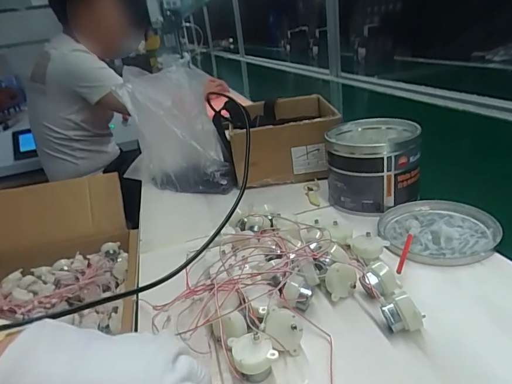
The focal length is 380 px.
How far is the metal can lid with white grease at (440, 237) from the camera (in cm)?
46.1
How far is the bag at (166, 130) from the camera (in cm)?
74.0
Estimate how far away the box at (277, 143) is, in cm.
72.2
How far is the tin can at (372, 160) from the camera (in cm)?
55.7
